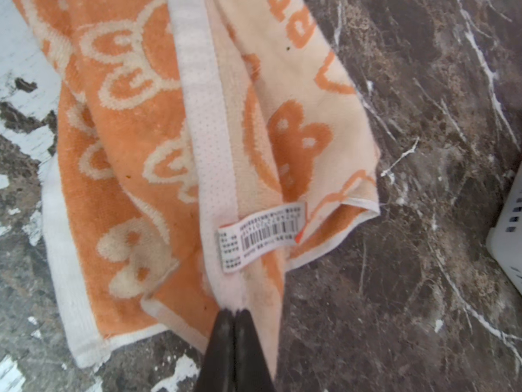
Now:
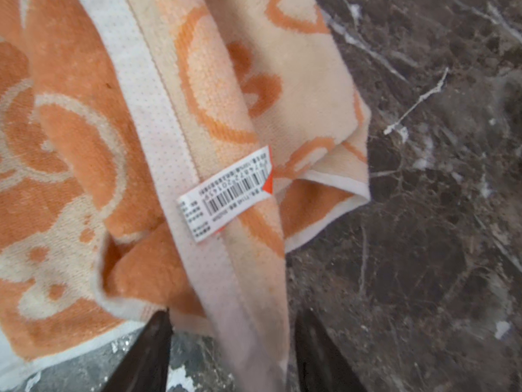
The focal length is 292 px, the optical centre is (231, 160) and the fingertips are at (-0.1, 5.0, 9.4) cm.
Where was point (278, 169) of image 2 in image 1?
[333, 195]
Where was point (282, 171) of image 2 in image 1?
[336, 196]
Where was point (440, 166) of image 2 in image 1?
[411, 204]
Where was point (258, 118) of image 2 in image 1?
[319, 154]
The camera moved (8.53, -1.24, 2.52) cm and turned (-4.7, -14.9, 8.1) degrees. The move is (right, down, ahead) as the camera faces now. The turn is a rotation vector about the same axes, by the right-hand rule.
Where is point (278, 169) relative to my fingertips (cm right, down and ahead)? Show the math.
In image 1: (333, 195)
Lens distortion: small
Corrected for the turn = (333, 195) rotated by (4.7, 14.9, -8.1) degrees = (431, 151)
Parallax in x = 431 - 278 = 153 px
Pixels from centre = 431 - 231 = 200 px
Depth = (focal length * move right - pixels from centre * move ahead) / parallax = (292 * 8.53 - 200 * 2.52) / 153 = (2490.76 - 504) / 153 = 1986.76 / 153 = 13.0 cm
Right of the camera = (x - centre x) * depth / focal length = (278 - 231) * 13.0 / 292 = 2.1 cm
Down from the camera = (y - centre y) * depth / focal length = (169 - 160) * 13.0 / 292 = 0.4 cm
From the fingertips = (right, down, depth) - fingertips = (2.1, 0.4, 13.0) - (-0.1, 5.0, 9.4) = (2.2, -4.6, 3.6) cm
Between the fingers? no
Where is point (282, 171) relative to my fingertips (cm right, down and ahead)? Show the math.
In image 1: (336, 196)
Lens distortion: small
Corrected for the turn = (336, 196) rotated by (4.7, 14.9, -8.1) degrees = (435, 152)
Parallax in x = 435 - 282 = 153 px
Pixels from centre = 435 - 231 = 204 px
Depth = (focal length * move right - pixels from centre * move ahead) / parallax = (292 * 8.53 - 204 * 2.52) / 153 = (2490.76 - 514.08) / 153 = 1976.68 / 153 = 12.9 cm
Right of the camera = (x - centre x) * depth / focal length = (282 - 231) * 12.9 / 292 = 2.3 cm
Down from the camera = (y - centre y) * depth / focal length = (171 - 160) * 12.9 / 292 = 0.5 cm
From the fingertips = (right, down, depth) - fingertips = (2.3, 0.5, 12.9) - (-0.1, 5.0, 9.4) = (2.4, -4.5, 3.5) cm
Between the fingers? no
